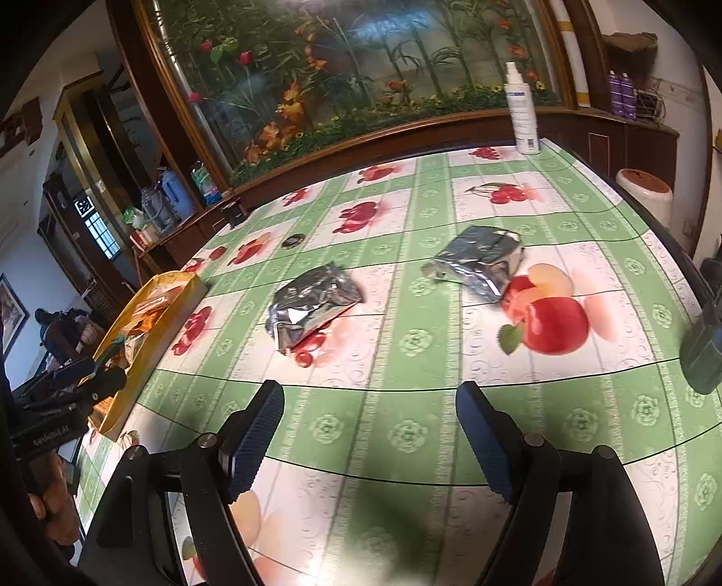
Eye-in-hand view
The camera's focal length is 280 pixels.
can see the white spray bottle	Yes.
